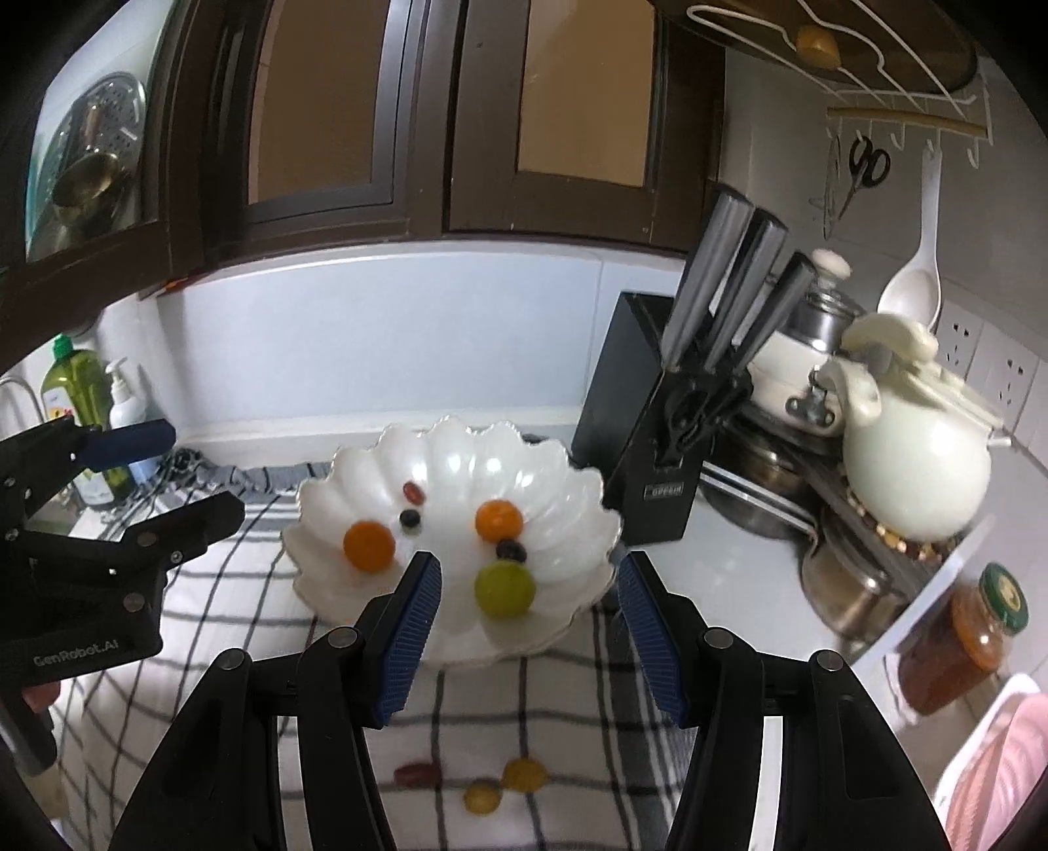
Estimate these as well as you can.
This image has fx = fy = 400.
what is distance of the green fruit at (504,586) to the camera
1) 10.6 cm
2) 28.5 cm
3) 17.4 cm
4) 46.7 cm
2) 28.5 cm
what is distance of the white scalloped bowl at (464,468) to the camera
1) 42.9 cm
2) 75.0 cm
1) 42.9 cm
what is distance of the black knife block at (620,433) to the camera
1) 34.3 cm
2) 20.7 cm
1) 34.3 cm
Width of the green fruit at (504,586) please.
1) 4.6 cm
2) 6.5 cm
1) 4.6 cm
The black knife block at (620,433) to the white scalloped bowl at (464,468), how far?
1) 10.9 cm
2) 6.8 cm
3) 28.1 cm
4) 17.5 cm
4) 17.5 cm
